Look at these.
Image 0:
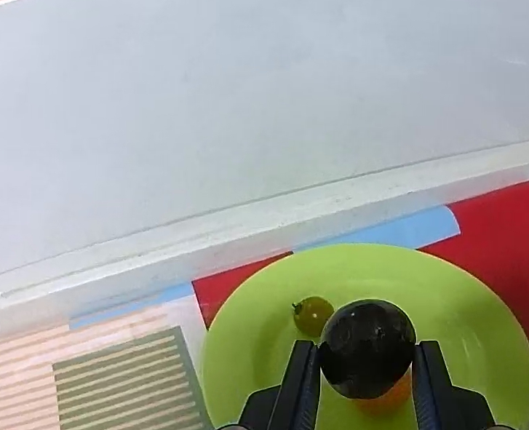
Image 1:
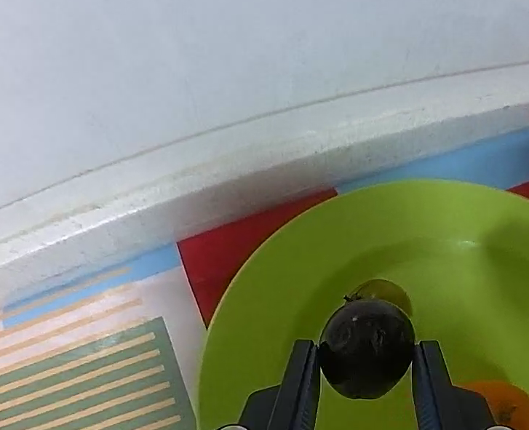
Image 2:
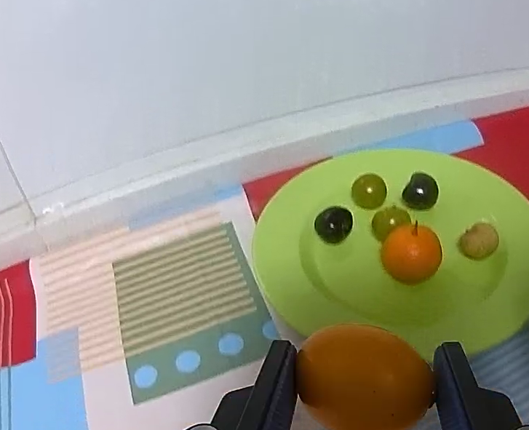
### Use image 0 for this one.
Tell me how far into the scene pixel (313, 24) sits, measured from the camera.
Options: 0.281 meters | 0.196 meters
0.281 meters

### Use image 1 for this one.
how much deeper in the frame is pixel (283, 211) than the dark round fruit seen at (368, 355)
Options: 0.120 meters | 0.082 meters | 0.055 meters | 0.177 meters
0.120 meters

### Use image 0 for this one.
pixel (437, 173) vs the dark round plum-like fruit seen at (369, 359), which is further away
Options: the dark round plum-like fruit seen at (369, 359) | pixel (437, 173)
pixel (437, 173)

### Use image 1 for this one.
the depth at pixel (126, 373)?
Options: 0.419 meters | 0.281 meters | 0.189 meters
0.189 meters

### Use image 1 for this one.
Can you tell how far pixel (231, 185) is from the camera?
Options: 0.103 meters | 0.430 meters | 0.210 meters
0.210 meters

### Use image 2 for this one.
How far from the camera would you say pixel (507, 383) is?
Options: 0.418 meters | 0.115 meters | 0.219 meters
0.219 meters

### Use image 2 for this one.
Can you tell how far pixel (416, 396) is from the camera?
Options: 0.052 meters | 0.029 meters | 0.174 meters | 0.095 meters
0.095 meters

